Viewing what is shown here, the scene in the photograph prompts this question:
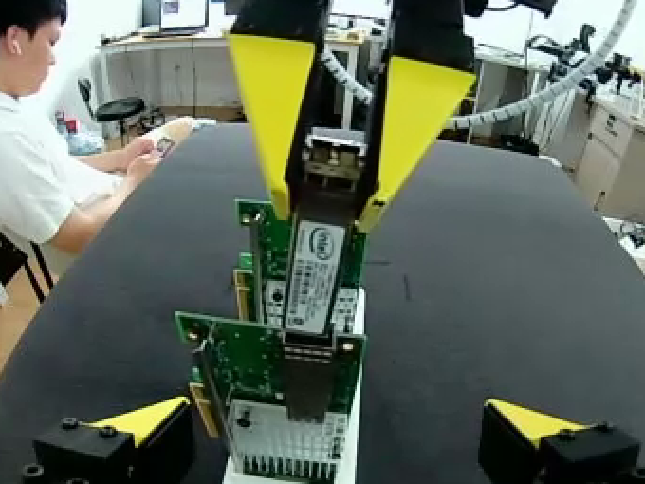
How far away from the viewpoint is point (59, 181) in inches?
28.00

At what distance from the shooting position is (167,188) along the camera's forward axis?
0.51m

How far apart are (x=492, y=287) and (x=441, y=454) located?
19.6 cm

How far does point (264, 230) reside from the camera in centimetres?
19.6

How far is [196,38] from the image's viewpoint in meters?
2.18

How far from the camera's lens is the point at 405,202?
0.50 meters

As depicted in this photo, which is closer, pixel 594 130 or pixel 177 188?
pixel 177 188

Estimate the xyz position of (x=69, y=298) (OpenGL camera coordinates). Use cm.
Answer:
(-24.6, -5.2, -32.8)

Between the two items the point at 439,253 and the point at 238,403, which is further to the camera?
the point at 439,253

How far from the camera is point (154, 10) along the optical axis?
8.217ft

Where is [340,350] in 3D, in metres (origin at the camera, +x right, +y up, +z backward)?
(0.006, -0.036, -0.129)

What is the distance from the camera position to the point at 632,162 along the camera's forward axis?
4.888 ft

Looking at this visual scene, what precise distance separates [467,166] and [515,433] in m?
0.59

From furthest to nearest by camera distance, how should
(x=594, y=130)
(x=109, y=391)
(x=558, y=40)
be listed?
(x=558, y=40) → (x=594, y=130) → (x=109, y=391)

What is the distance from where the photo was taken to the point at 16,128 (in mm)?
591

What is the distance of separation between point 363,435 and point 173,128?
1.17 metres

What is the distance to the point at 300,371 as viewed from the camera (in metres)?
0.12

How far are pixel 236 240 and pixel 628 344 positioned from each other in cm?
43.2

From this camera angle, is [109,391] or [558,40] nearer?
[109,391]

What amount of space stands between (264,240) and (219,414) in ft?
0.29

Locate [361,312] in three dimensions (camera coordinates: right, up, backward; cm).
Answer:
(3.3, -6.1, -34.0)

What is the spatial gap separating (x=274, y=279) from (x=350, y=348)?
0.303ft

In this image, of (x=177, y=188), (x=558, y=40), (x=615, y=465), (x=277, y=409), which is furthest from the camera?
(x=558, y=40)
